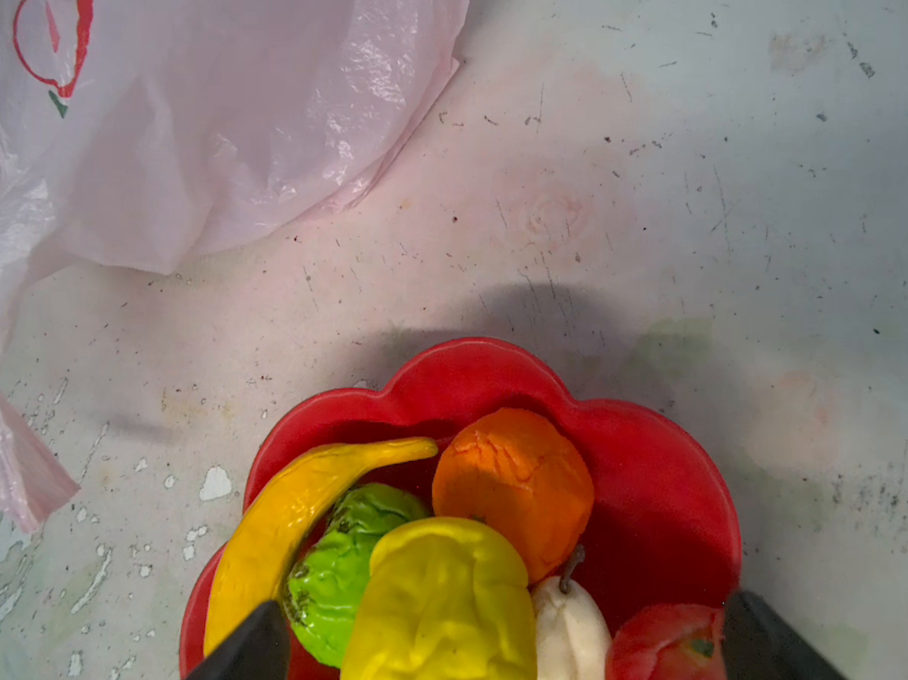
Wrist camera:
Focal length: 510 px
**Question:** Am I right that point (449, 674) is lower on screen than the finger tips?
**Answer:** yes

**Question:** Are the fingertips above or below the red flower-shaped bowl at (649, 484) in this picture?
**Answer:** below

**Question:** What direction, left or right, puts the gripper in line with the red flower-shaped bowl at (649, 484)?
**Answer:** right

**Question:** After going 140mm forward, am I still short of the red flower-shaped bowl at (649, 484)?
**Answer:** no

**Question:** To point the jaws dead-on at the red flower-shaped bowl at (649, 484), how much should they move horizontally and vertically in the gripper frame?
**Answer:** 64mm to the right, then 63mm down

